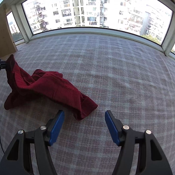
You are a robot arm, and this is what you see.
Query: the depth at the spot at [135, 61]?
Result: 246 mm
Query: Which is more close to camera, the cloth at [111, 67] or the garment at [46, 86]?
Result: the garment
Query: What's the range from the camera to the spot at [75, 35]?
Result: 346 mm
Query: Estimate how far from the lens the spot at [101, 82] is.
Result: 208 mm
